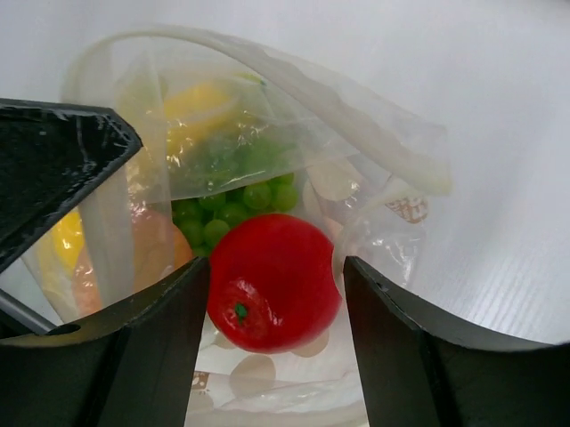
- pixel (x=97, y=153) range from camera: 3.4 inches
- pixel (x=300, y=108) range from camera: 9.5 inches
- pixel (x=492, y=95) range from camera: 8.6 inches
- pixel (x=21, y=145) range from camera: 3.0 inches
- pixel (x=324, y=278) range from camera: 7.0 inches
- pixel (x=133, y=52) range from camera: 11.5 inches
